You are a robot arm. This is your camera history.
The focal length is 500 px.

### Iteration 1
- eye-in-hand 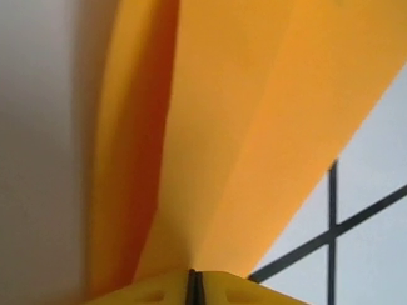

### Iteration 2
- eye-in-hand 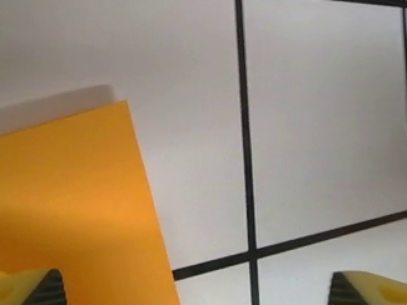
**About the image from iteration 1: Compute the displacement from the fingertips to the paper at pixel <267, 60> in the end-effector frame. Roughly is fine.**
The fingertips need to go 1 cm right, 4 cm up and 3 cm forward.

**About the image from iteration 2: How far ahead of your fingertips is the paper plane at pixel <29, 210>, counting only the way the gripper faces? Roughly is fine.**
4 cm ahead.

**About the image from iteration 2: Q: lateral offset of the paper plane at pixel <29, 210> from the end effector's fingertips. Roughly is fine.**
Estimate: 5 cm left.

